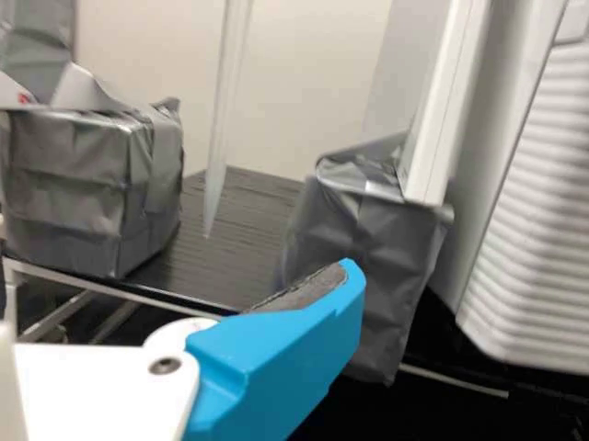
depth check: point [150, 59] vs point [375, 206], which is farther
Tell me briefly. Looks like point [150, 59].
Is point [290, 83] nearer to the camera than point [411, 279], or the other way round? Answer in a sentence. The closer one is point [411, 279].
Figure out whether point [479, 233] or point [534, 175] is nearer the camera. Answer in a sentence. That would be point [534, 175].
